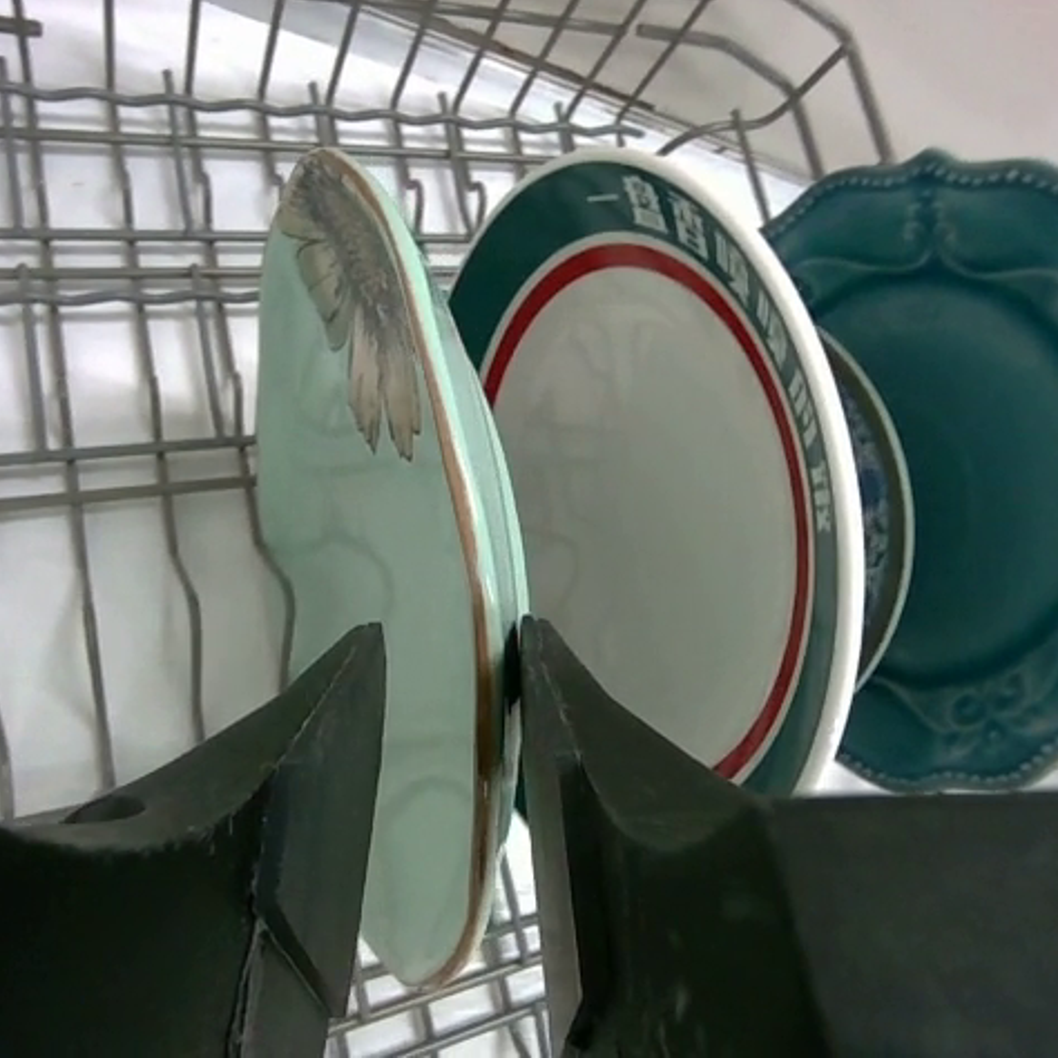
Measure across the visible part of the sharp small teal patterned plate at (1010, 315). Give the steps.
True span ≈ 17.1 cm
Edge pixels: (965, 163), (1050, 766)
Apparent span = √((1050 - 965)² + (766 - 163)²) = 609 px
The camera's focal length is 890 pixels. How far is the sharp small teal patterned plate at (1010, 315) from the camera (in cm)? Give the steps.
Distance from the camera = focal length · true span / apparent span = 890 · 17.1 / 609 = 25.0 cm
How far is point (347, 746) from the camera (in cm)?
10.6
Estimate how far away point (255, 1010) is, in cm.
7.0
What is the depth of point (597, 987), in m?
0.06
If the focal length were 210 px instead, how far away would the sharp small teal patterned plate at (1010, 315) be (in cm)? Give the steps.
Distance from the camera = focal length · true span / apparent span = 210 · 17.1 / 609 = 5.9 cm
